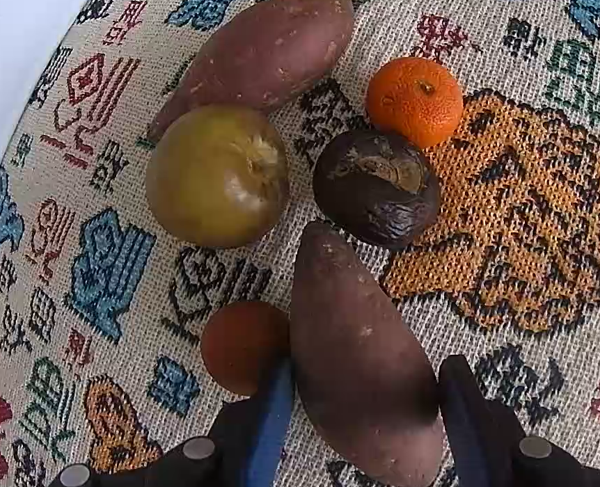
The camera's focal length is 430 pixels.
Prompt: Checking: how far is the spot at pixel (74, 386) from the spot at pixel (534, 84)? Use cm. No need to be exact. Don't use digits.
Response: twenty-four centimetres

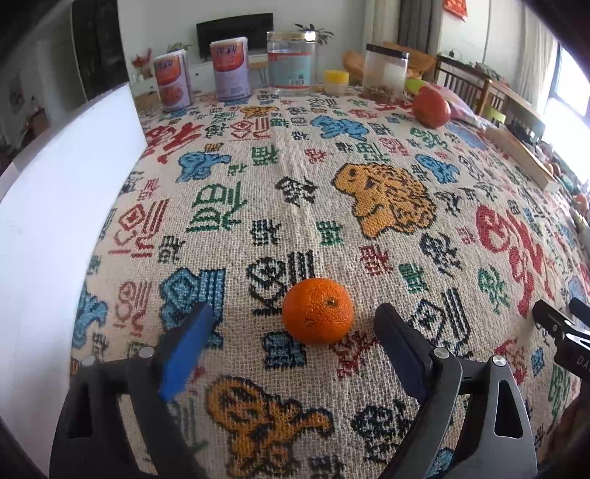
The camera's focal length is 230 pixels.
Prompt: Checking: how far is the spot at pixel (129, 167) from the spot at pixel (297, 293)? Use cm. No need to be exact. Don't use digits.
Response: twenty-four centimetres

